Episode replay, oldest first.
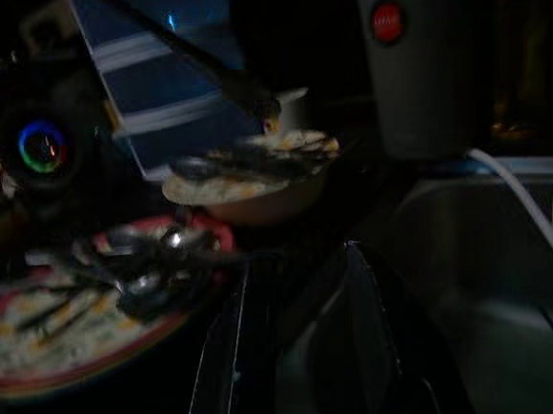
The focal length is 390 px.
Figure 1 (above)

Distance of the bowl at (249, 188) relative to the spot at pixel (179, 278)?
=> Best guess: 4.4 inches.
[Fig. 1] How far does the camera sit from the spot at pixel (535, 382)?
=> Around 15.2 inches.
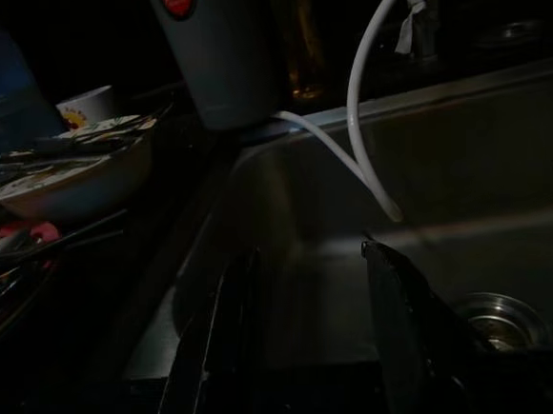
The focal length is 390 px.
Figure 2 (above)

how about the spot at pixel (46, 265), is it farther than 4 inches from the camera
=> yes
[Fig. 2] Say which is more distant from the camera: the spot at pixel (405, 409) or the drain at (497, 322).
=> The drain at (497, 322) is more distant.
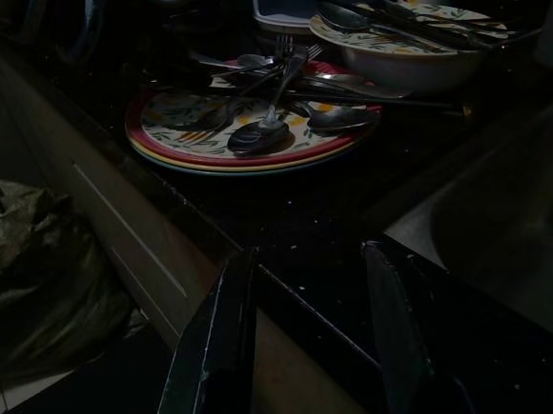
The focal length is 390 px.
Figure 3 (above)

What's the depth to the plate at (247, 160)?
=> The depth is 9.7 inches.
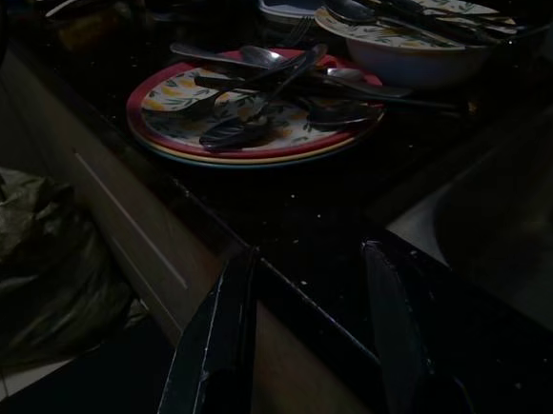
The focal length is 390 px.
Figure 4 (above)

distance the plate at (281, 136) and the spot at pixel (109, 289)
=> roughly 38.5 inches
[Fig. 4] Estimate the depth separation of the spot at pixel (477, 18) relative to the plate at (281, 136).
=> It's 3.3 inches deeper.
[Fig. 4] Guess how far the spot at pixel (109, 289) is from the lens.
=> The camera is 42.6 inches from the spot at pixel (109, 289).
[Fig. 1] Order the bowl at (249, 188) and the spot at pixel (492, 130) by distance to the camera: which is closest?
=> The nearer one is the bowl at (249, 188).
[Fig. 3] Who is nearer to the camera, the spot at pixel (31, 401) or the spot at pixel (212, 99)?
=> The spot at pixel (212, 99) is closest.
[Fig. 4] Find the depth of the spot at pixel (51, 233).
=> Around 38.5 inches.
